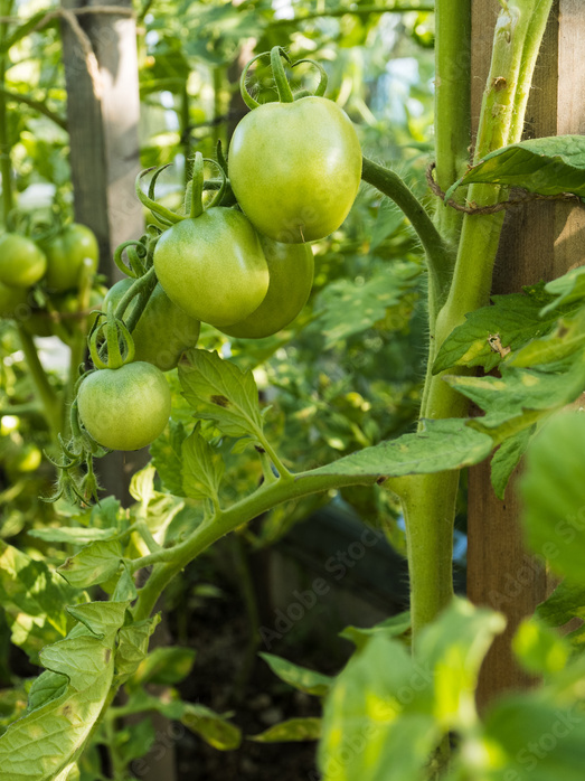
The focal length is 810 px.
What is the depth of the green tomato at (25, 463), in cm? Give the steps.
Endpoints: (5, 461), (41, 461)
Real size ≈ 6.9 cm
Apparent size = 41 - 5 = 36 px
Distance from the camera = focal length * real size / apparent size = 810 * 6.9 / 36 = 155.2 cm
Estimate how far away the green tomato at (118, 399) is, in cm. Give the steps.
Endpoints: (77, 405), (171, 405)
Real size ≈ 6.0 cm
Apparent size = 171 - 77 = 94 px
Distance from the camera = focal length * real size / apparent size = 810 * 6.0 / 94 = 51.7 cm
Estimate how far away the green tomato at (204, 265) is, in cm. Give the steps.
Endpoints: (216, 206), (216, 325)
Real size ≈ 7.1 cm
Apparent size = 325 - 206 = 119 px
Distance from the camera = focal length * real size / apparent size = 810 * 7.1 / 119 = 48.3 cm
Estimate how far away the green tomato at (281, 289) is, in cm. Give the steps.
Endpoints: (295, 244), (250, 339)
Real size ≈ 7.1 cm
Apparent size = sqrt((295 - 250)^2 + (339 - 244)^2) = 105 px
Distance from the camera = focal length * real size / apparent size = 810 * 7.1 / 105 = 54.8 cm
